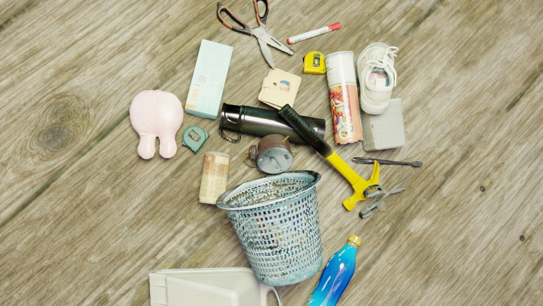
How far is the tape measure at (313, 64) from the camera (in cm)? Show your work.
Edges: (314, 50), (314, 74)
Real span across the line of sight ≈ 5.8 cm
Span in the image = 74 − 50 = 24 px
Focal length ≈ 390 px
Depth = focal length × real span / span in the image = 390 × 5.8 / 24 = 94.2 cm
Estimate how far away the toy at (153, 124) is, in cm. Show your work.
Edges: (149, 90), (149, 159)
Real span across the line of sight ≈ 15.7 cm
Span in the image = 159 − 90 = 69 px
Depth = focal length × real span / span in the image = 390 × 15.7 / 69 = 88.7 cm
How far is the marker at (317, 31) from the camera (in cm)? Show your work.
Edges: (287, 42), (340, 24)
Real span across the line of sight ≈ 14.3 cm
Span in the image = √((340 − 287)² + (42 − 24)²) = 56 px
Depth = focal length × real span / span in the image = 390 × 14.3 / 56 = 99.6 cm
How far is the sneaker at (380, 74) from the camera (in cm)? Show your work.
Edges: (378, 42), (375, 115)
Real span across the line of sight ≈ 16.9 cm
Span in the image = √((378 − 375)² + (115 − 42)²) = 73 px
Depth = focal length × real span / span in the image = 390 × 16.9 / 73 = 90.3 cm
